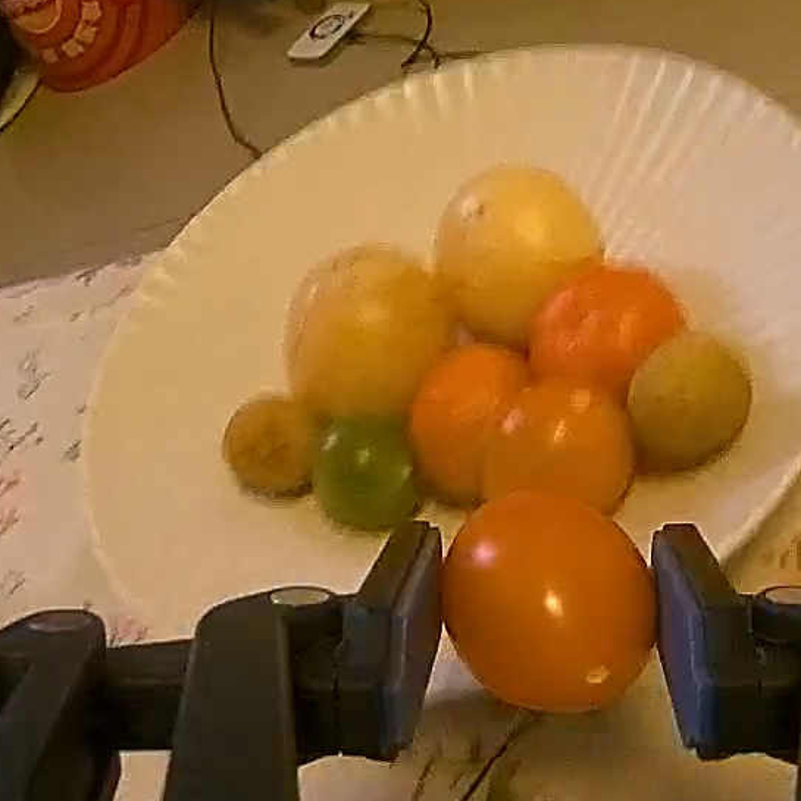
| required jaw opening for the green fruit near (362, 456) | 2.5 centimetres |
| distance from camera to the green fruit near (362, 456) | 25.9 centimetres |
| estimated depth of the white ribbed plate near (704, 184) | 29.1 centimetres |
